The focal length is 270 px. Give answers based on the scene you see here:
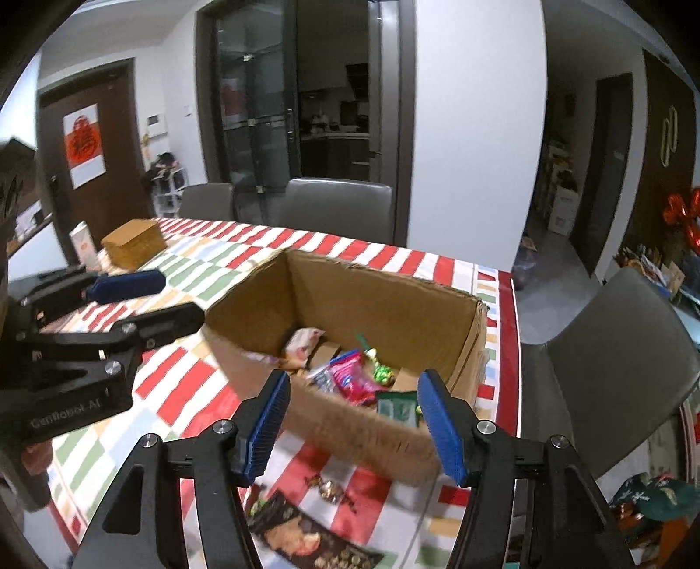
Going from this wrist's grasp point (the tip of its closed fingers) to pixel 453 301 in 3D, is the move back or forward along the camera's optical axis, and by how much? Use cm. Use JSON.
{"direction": "forward", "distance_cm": 11.7}

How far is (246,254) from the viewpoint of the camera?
2.020 ft

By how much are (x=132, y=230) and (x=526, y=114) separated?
1.57m

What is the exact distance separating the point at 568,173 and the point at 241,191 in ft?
11.97

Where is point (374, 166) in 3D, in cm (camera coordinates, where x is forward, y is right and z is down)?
(151.5, 12.6, -82.8)

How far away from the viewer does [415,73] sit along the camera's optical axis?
0.86 meters

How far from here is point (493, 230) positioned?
1.19 m

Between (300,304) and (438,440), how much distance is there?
288 millimetres

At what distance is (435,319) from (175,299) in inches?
20.11

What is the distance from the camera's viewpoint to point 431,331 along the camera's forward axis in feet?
0.92

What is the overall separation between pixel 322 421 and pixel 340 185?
699 millimetres

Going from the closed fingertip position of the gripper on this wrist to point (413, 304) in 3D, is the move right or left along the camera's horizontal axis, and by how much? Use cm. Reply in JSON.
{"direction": "right", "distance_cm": 5.9}

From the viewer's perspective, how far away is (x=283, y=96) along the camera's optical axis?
4.115ft

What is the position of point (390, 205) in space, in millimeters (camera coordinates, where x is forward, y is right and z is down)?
(708, 100, -266)

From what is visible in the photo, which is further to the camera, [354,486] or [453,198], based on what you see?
[453,198]

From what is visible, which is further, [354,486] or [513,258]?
[513,258]

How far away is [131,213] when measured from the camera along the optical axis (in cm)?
163.4

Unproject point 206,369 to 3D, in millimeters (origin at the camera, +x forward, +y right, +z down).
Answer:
(352, -222, 102)

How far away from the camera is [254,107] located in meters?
1.36

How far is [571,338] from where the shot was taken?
0.54 metres

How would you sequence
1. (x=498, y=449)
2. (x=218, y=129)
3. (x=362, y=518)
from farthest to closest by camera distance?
(x=218, y=129) → (x=362, y=518) → (x=498, y=449)

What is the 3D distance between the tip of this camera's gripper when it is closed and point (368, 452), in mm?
109

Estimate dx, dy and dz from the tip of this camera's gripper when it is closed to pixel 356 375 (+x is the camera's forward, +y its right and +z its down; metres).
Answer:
(0.185, 0.001, 0.052)

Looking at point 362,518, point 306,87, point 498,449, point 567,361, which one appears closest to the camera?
point 498,449

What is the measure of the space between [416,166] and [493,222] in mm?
469

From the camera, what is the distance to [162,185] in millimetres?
1670

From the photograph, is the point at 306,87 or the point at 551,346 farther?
the point at 306,87
